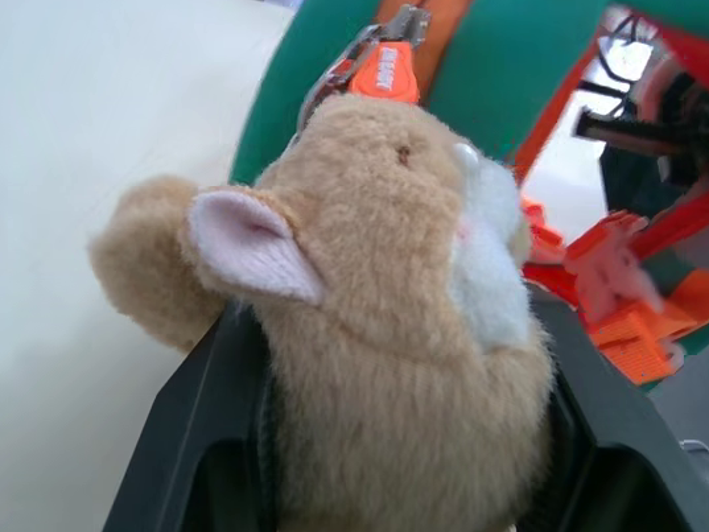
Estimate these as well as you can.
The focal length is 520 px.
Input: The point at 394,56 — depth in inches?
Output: 4.3 inches
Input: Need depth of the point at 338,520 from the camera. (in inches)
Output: 2.6 inches
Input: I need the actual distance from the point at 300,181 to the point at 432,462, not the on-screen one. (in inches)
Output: 1.6 inches
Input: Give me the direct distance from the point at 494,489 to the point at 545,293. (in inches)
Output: 1.2 inches
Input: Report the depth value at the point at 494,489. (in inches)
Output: 2.5 inches
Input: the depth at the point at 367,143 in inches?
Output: 2.9 inches
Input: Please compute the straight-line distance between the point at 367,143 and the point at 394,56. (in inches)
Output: 1.8 inches
